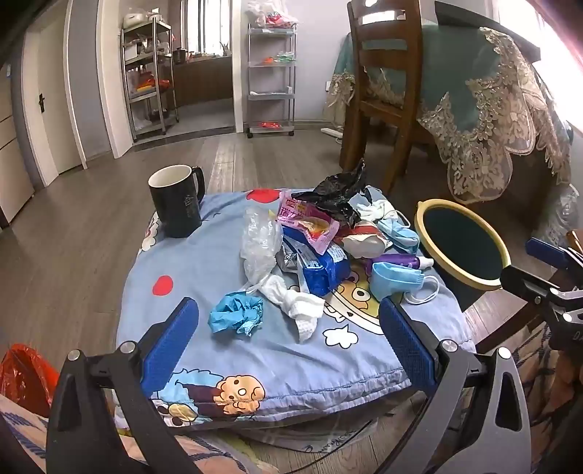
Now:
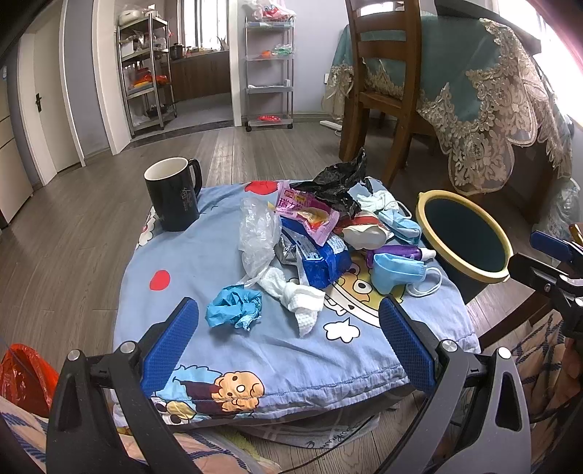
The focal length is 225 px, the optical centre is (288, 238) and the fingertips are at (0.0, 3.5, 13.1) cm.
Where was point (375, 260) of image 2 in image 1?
[373, 268]
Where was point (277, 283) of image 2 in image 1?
[278, 290]
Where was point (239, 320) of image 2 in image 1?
[241, 325]
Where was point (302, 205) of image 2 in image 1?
[303, 214]
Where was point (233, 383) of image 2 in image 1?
[235, 386]
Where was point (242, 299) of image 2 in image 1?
[244, 305]
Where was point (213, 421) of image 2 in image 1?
[214, 423]
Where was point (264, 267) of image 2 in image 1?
[266, 274]
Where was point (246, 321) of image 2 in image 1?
[248, 327]
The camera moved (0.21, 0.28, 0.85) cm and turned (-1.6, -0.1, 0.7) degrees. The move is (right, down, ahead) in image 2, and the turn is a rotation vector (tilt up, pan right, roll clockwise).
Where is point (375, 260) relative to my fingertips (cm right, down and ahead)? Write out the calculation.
In image 1: (373, 268)
Lens distortion: small
Without the rotation = (373, 268) rotated by (1.6, 0.1, -0.7) degrees = (373, 261)
Disparity in x = 373 - 375 = -2 px, too small to triangulate
Depth ~ 27.9 cm
Right of the camera ~ 11.3 cm
Down from the camera ~ 2.8 cm
Offset = (right, down, depth) - fingertips = (11.3, 2.8, 27.9) - (0.0, 3.5, 13.1) = (11.3, -0.7, 14.8) cm
If I closed now, would that point be between the fingertips? no
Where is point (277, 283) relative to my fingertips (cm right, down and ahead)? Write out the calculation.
In image 1: (278, 290)
Lens distortion: small
Without the rotation = (278, 290) rotated by (1.6, 0.1, -0.7) degrees = (279, 284)
Disparity in x = 279 - 277 = 2 px, too small to triangulate
Depth ~ 28.7 cm
Right of the camera = (x - centre x) * depth / focal length = (277 - 288) * 28.7 / 225 = -1.4 cm
Down from the camera = (y - centre y) * depth / focal length = (283 - 238) * 28.7 / 225 = 5.7 cm
Offset = (right, down, depth) - fingertips = (-1.4, 5.7, 28.7) - (0.0, 3.5, 13.1) = (-1.4, 2.2, 15.6) cm
If I closed now, would that point be between the fingertips? no
